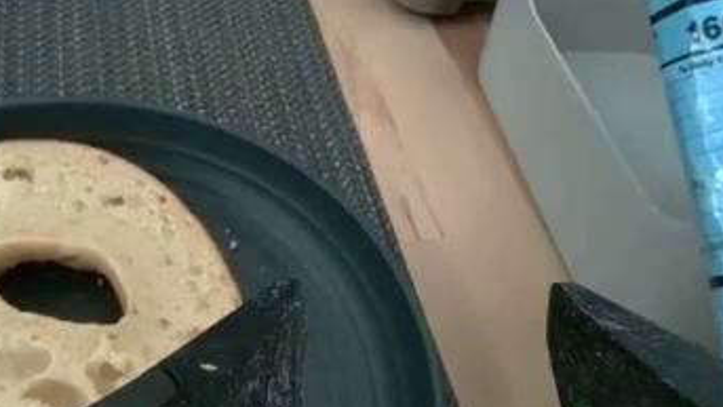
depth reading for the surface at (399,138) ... 0.287 m
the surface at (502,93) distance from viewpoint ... 0.301 m
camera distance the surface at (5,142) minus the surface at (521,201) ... -0.072 m
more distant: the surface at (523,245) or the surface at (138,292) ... The surface at (523,245)
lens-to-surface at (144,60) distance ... 0.282 m
